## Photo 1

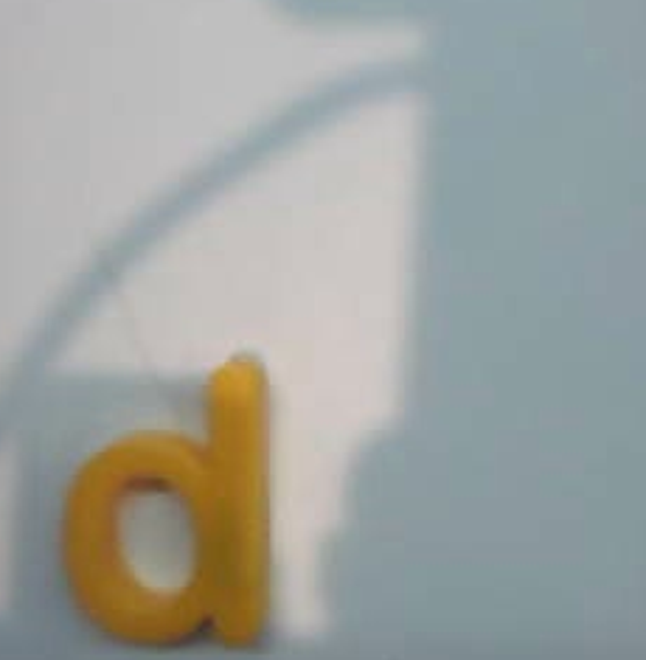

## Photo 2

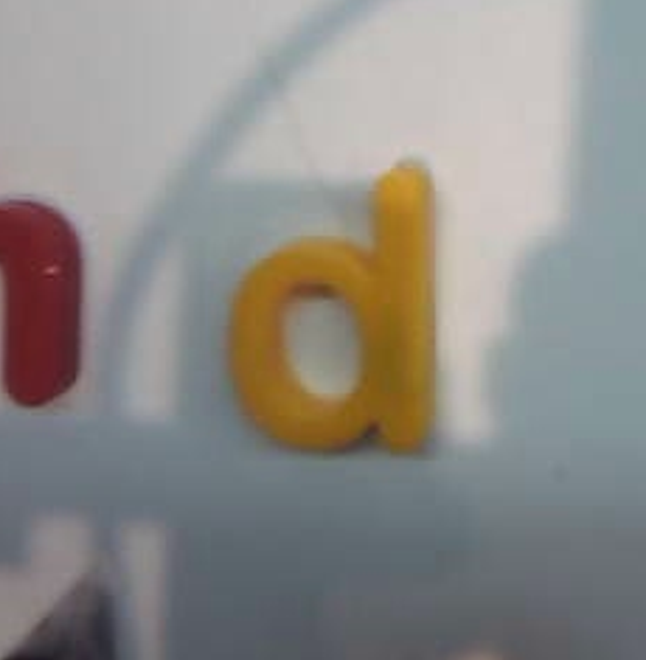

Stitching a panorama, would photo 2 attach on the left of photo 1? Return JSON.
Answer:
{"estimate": "yes"}
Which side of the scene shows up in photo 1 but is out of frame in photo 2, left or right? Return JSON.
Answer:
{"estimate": "right"}
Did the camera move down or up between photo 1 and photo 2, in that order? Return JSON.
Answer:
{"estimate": "down"}
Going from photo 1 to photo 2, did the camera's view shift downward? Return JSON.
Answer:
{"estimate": "yes"}
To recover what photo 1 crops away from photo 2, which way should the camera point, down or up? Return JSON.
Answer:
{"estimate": "down"}
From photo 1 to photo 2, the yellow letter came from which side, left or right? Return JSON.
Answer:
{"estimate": "left"}
